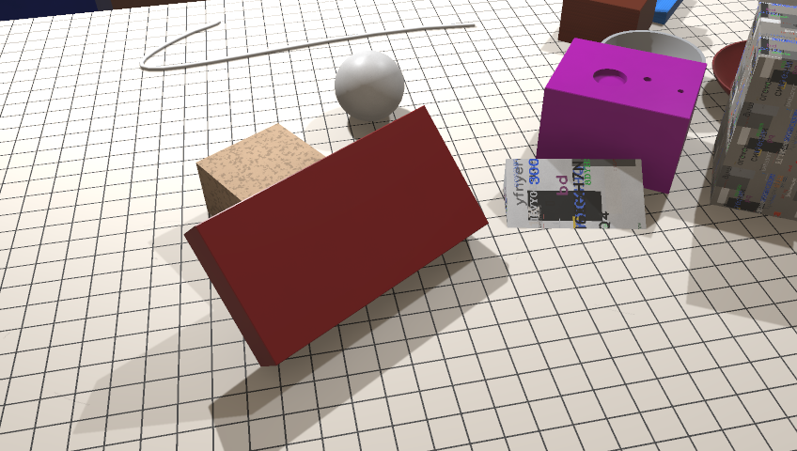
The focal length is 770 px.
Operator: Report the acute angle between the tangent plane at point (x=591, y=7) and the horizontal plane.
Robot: 90 degrees
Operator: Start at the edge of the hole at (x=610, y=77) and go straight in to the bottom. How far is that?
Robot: 0.4 cm
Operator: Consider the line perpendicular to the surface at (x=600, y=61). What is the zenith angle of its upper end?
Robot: 0 degrees
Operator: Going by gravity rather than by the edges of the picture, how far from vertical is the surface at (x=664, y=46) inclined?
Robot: 20 degrees
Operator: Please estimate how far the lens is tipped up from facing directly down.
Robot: 48 degrees
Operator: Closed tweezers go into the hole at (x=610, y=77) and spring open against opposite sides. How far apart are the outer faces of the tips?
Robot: 2.4 cm
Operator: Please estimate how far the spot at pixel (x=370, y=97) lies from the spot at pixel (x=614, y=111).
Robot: 18.4 cm
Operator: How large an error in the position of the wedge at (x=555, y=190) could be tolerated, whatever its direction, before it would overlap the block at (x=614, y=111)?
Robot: 0.4 cm
